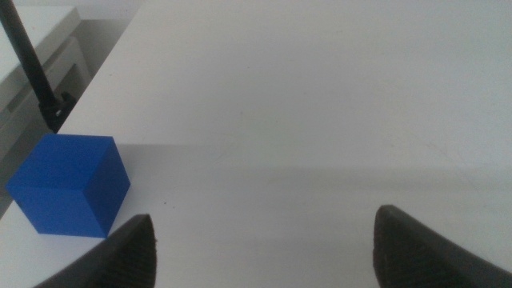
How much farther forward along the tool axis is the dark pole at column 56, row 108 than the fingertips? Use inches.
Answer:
The dark pole at column 56, row 108 is 12.2in ahead.
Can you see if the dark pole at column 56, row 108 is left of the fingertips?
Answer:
yes
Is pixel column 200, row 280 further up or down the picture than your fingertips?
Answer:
Pixel column 200, row 280 is further down in the picture.
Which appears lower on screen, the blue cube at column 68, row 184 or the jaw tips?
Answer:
The jaw tips are lower in the frame.
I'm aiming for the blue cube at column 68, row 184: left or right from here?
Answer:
Going by the photo, left.
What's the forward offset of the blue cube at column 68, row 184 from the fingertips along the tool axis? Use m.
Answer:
0.091m from the fingertips.
